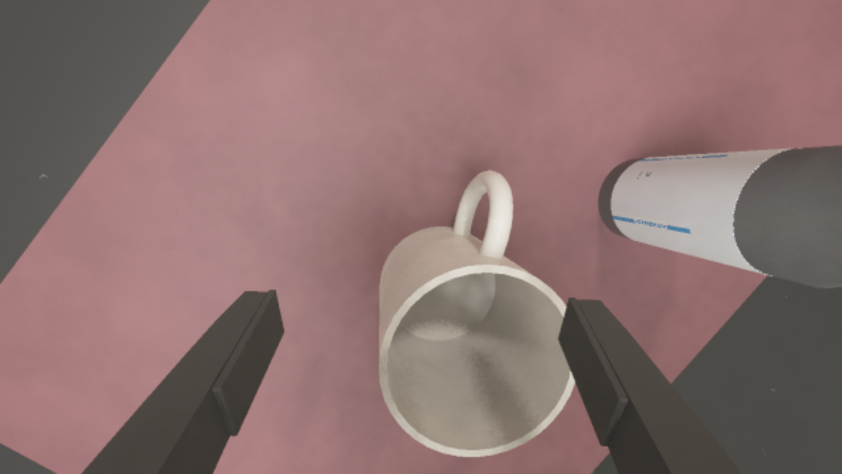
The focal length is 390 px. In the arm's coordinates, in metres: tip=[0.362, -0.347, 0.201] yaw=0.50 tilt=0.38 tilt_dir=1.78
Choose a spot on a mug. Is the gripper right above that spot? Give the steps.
Mug: pixel (470, 335)
Where the gripper would land: (399, 239)
Gap right in the picture ≈ 0.047 m
Gap up in the picture ≈ -0.062 m
Picture right, in the arm's axes = (cos(yaw), sin(yaw)) = (cos(0.50), sin(0.50)) = (0.878, 0.479)
Picture up, in the arm's axes = (-sin(yaw), cos(yaw)) = (-0.479, 0.878)
Move = gap right × picture right + gap up × picture up = 0.047 × (0.878, 0.479) + (-0.062) × (-0.479, 0.878) = (0.071, -0.032) m
Target = tip + move = (0.362, -0.347) + (0.071, -0.032) = (0.433, -0.379) m
Distance to move = √(0.071² + (-0.032)²) = 0.078 m
Lined up (within 0.02 m)? 0.078 ≥ 0.02, so no
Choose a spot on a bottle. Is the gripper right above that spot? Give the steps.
Bottle: pixel (737, 210)
Where the gripper would land: (399, 239)
Gap right in the picture ≈ 0.133 m
Gap up in the picture ≈ 0.030 m
Picture right, in the arm's axes = (cos(yaw), sin(yaw)) = (cos(0.50), sin(0.50)) = (0.878, 0.479)
Picture up, in the arm's axes = (-sin(yaw), cos(yaw)) = (-0.479, 0.878)
Move = gap right × picture right + gap up × picture up = 0.133 × (0.878, 0.479) + 0.030 × (-0.479, 0.878) = (0.102, 0.090) m
Target = tip + move = (0.362, -0.347) + (0.102, 0.090) = (0.464, -0.257) m
Distance to move = √(0.102² + 0.090²) = 0.136 m
Lined up (within 0.02 m)? 0.136 ≥ 0.02, so no
